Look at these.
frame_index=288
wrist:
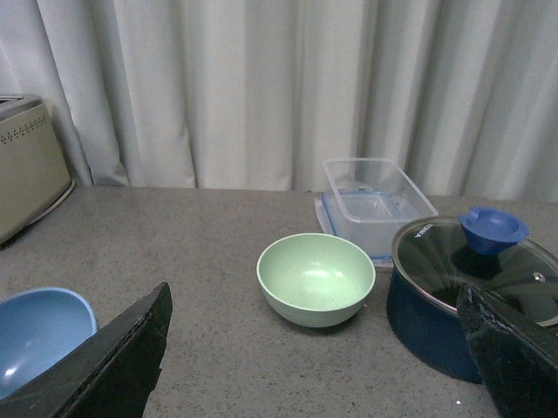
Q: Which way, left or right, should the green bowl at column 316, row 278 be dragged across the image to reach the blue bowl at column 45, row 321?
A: Left.
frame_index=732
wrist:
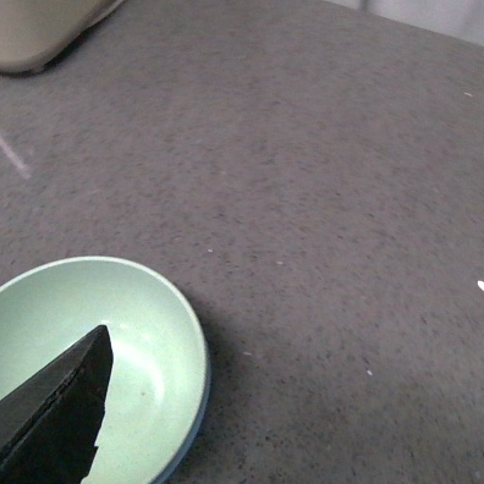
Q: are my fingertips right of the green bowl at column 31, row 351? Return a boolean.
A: True
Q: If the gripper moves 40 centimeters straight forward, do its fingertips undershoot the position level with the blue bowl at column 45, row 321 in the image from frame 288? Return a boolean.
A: False
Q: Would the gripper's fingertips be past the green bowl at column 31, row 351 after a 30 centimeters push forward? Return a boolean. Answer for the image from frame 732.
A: True
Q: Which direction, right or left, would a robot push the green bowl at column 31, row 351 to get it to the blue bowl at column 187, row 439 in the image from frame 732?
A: Right.
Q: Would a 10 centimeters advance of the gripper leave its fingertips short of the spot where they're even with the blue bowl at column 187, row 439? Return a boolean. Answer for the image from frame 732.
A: False
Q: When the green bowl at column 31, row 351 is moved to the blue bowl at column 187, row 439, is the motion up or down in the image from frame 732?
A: Down.
